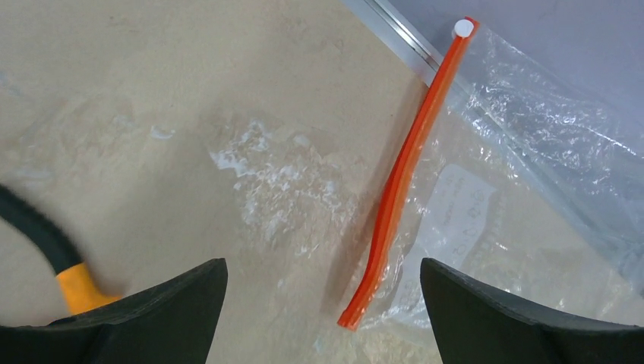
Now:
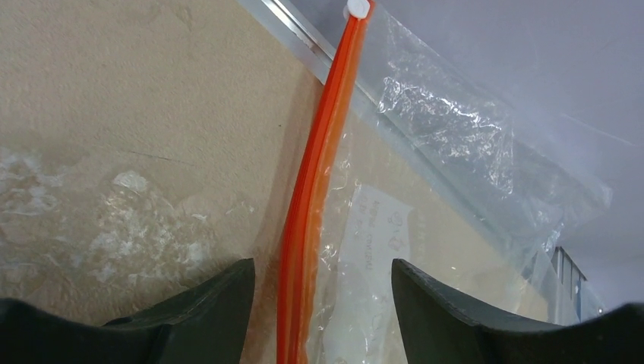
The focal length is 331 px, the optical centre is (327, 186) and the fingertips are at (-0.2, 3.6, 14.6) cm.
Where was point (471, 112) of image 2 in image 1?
[566, 111]
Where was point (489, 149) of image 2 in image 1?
[583, 145]
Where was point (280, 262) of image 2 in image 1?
[380, 203]
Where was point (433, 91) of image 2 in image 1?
[528, 92]
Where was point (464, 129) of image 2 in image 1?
[556, 125]
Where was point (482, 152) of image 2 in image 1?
[575, 148]
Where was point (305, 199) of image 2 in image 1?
[402, 163]
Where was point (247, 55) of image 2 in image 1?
[375, 68]
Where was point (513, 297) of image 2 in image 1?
[604, 293]
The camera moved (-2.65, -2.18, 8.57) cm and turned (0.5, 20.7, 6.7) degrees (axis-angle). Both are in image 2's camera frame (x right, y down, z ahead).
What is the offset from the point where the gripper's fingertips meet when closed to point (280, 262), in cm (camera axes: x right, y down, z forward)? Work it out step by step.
In image 1: (380, 203)
Lens distortion: small
Corrected for the turn = (380, 203) rotated by (-0.5, -20.7, -6.7) degrees = (261, 207)
Disparity in y = 207 - 262 = -55 px
Pixels from centre = 207 - 186 = 21 px
Depth = (focal length * move down - pixels from centre * move ahead) / disparity = (331 * (-2.18) - 21 * 8.57) / (-55) = (-721.58 - 179.97) / (-55) = -901.55 / (-55) = 16.4 cm
Right of the camera = (x - centre x) * depth / focal length = (280 - 327) * 16.4 / 331 = -2.3 cm
Down from the camera = (y - centre y) * depth / focal length = (262 - 186) * 16.4 / 331 = 3.8 cm
Offset = (right, down, depth) - fingertips = (-2.3, 3.8, 16.4) - (-0.2, 3.6, 14.6) = (-2.1, 0.2, 1.8) cm
Between the fingers? maybe
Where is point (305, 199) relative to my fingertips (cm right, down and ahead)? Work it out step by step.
In image 1: (402, 163)
Lens distortion: small
Corrected for the turn = (402, 163) rotated by (-0.5, -20.7, -6.7) degrees = (278, 165)
Disparity in y = 165 - 199 = -34 px
Pixels from centre = 165 - 186 = -21 px
Depth = (focal length * move down - pixels from centre * move ahead) / disparity = (331 * (-2.18) - (-21) * 8.57) / (-34) = (-721.58 - (-179.97)) / (-34) = -541.61 / (-34) = 15.9 cm
Right of the camera = (x - centre x) * depth / focal length = (305 - 327) * 15.9 / 331 = -1.1 cm
Down from the camera = (y - centre y) * depth / focal length = (199 - 186) * 15.9 / 331 = 0.6 cm
Offset = (right, down, depth) - fingertips = (-1.1, 0.6, 15.9) - (-0.2, 3.6, 14.6) = (-0.9, -3.0, 1.3) cm
Between the fingers? no
